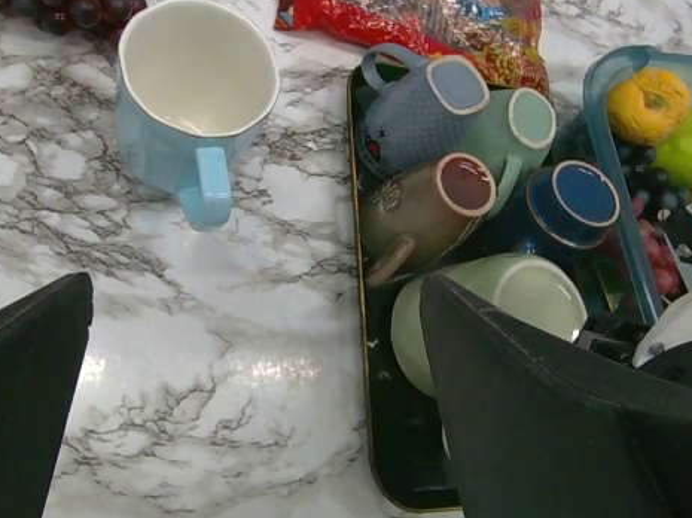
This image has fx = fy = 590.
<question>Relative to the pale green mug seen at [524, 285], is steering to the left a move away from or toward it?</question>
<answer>away from</answer>
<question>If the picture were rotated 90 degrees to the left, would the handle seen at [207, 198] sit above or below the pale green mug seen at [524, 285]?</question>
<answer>below</answer>
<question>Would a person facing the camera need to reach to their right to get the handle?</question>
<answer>yes</answer>
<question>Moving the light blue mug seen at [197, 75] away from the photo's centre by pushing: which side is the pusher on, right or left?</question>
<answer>right</answer>
